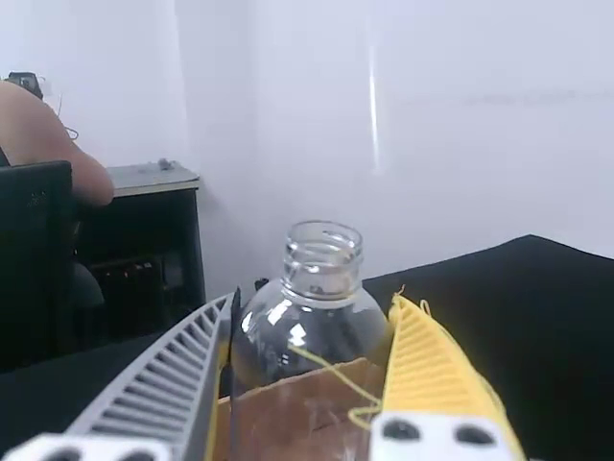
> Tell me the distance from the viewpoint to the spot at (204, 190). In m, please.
About 1.734 metres
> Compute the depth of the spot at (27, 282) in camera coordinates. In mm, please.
About 650 millimetres
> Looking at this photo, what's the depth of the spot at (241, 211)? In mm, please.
About 1761 millimetres
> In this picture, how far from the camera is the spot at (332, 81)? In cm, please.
About 115.8 centimetres
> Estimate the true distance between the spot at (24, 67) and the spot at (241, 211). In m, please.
About 0.995 metres
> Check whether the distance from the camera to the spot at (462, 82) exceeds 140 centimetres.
No
